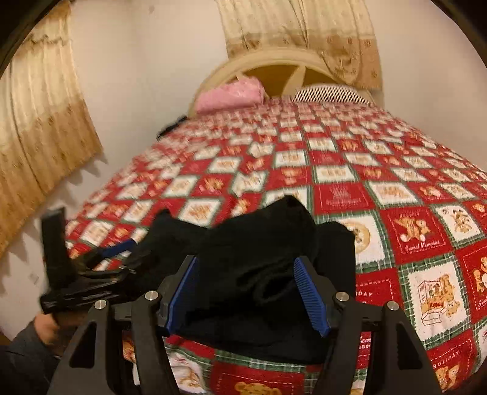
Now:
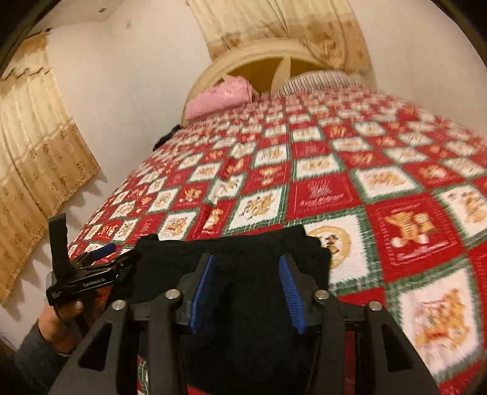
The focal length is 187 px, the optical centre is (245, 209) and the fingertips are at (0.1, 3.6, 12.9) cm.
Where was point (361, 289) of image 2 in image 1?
[380, 268]
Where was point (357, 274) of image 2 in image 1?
[377, 258]
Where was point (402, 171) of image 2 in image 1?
[406, 187]
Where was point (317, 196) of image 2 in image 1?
[339, 198]
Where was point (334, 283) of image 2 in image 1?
[360, 263]
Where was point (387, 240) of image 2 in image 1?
[397, 236]
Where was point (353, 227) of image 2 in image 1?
[371, 224]
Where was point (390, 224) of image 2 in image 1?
[398, 225]
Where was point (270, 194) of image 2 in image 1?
[295, 192]
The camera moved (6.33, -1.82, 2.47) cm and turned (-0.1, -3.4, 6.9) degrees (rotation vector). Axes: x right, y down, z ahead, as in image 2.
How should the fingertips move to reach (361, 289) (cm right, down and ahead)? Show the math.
Same point in image 1: (380, 268)
Lens distortion: too large to triangulate
Depth ≈ 11.4 cm
Right of the camera ≈ 8.9 cm
Down from the camera ≈ 6.1 cm
From the fingertips = (right, down, depth) - fingertips = (8.9, 6.1, 11.4) - (0.1, 3.6, 12.9) = (8.8, 2.5, -1.5) cm
Would the fingertips close on that exact spot? no
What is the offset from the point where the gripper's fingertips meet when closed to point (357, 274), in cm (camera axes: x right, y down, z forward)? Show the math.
Same point in image 1: (377, 258)
Lens distortion: too large to triangulate
Depth ≈ 12.4 cm
Right of the camera ≈ 9.0 cm
Down from the camera ≈ 5.2 cm
From the fingertips = (right, down, depth) - fingertips = (9.0, 5.2, 12.4) - (0.1, 3.6, 12.9) = (8.9, 1.6, -0.5) cm
Would the fingertips close on that exact spot? no
